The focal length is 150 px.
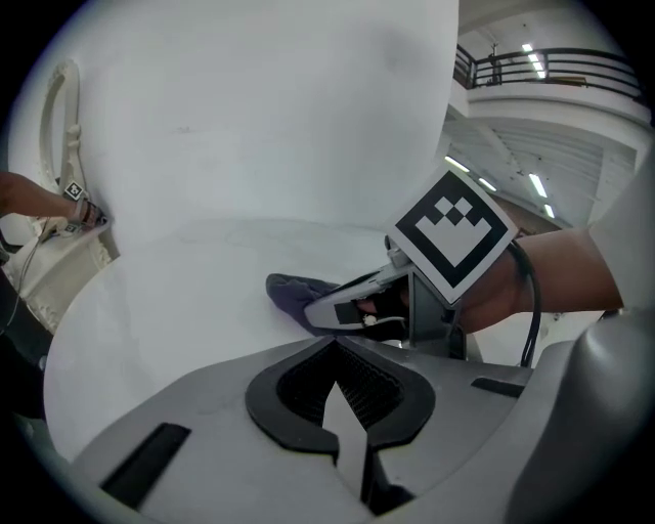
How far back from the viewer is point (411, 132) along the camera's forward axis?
1.225ft

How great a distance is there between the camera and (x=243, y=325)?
17.4 centimetres

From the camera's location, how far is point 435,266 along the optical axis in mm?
81

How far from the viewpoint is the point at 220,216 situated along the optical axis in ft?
1.33

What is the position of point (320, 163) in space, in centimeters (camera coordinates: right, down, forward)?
(-3.6, -28.0, 39.4)

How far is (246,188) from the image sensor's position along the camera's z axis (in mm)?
387

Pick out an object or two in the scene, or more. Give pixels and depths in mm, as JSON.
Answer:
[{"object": "cloth", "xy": [291, 293], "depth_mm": 172}]

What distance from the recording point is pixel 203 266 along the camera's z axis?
0.778 ft

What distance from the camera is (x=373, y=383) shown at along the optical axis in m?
0.07

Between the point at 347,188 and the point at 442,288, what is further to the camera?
the point at 347,188

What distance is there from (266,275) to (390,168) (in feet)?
1.56

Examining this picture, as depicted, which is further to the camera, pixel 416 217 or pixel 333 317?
pixel 333 317

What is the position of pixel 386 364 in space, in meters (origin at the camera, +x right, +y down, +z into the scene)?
(0.026, 0.050, 0.065)

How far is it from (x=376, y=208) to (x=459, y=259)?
0.47 metres

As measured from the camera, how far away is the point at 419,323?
9.2 centimetres

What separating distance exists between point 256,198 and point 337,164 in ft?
0.83

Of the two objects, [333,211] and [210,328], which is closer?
[210,328]

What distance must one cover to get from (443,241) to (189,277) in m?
0.34
